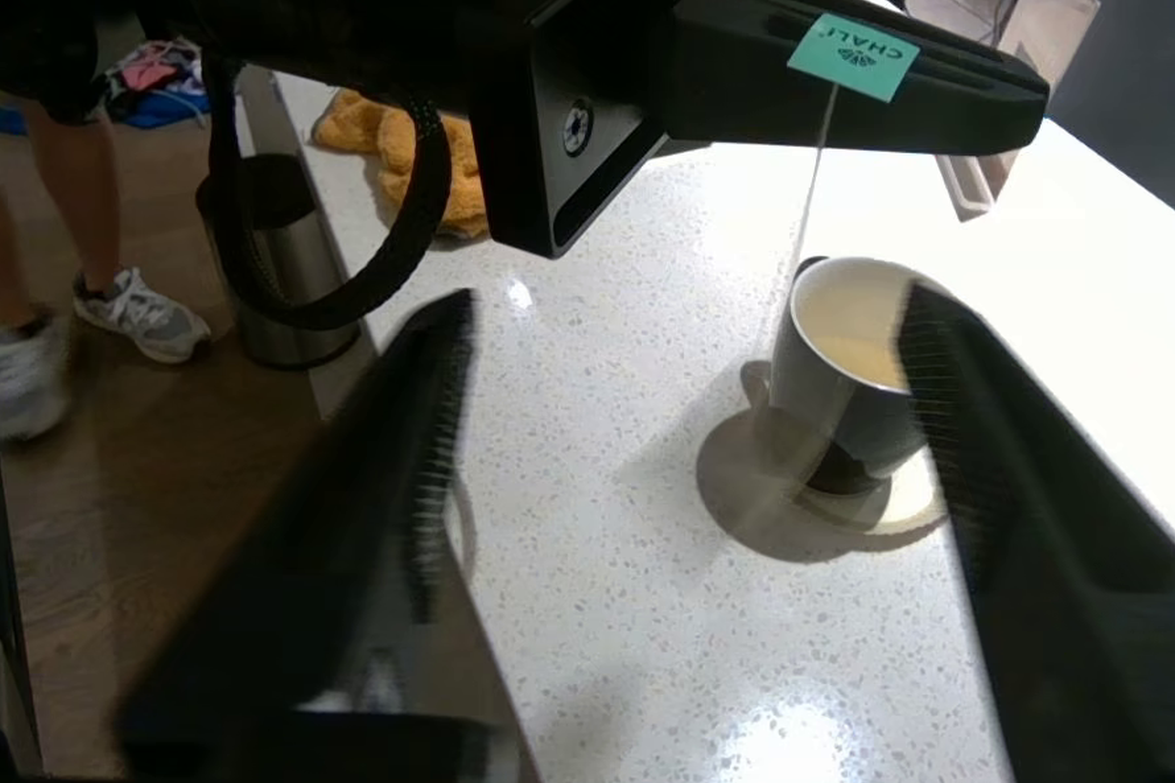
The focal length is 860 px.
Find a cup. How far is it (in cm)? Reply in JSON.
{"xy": [840, 400], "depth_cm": 37.8}
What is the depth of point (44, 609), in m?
1.240
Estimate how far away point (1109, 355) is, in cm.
52.6
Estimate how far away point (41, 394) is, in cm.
143.4
